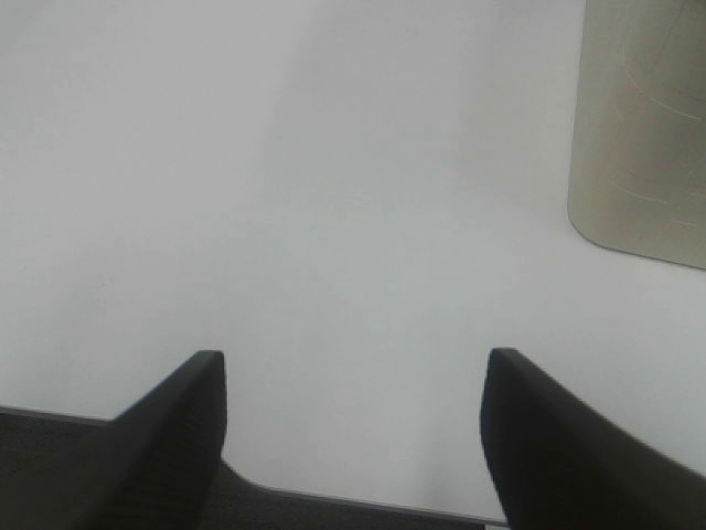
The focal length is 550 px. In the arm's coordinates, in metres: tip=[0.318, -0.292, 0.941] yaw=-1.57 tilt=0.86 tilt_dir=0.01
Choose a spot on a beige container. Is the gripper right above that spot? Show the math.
Beige container: at (644, 123)
Spot straight below the gripper: (345, 484)
Error right in the image ~ 0.154 m
Error up in the image ~ 0.165 m
Image right, in the arm's axes = (cos(yaw), sin(yaw)) = (cos(-1.57), sin(-1.57)) = (0.001, -1.000)
Image up, in the arm's axes = (-sin(yaw), cos(yaw)) = (1.000, 0.001)
Move = error right * image right + error up * image up = 0.154 * (0.001, -1.000) + 0.165 * (1.000, 0.001) = (0.165, -0.154) m
Goal = tip + move = (0.318, -0.292) + (0.165, -0.154) = (0.483, -0.446) m
Distance to move = sqrt(0.165**2 + (-0.154)**2) = 0.226 m
Lined up (within 0.02 m)? 0.226 >= 0.02, so no
